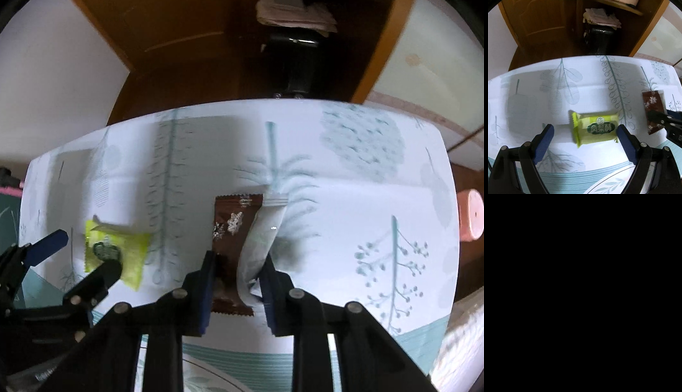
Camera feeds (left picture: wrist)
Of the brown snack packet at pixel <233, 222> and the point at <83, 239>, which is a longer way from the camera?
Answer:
point at <83, 239>
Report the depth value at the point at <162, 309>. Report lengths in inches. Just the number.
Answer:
2.6
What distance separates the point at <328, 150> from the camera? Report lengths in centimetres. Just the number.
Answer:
13.7
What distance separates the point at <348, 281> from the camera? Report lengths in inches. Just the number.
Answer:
4.5
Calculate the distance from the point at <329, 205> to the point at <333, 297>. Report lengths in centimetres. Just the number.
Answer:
6.7
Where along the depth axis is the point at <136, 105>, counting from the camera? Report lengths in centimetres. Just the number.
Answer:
100.8
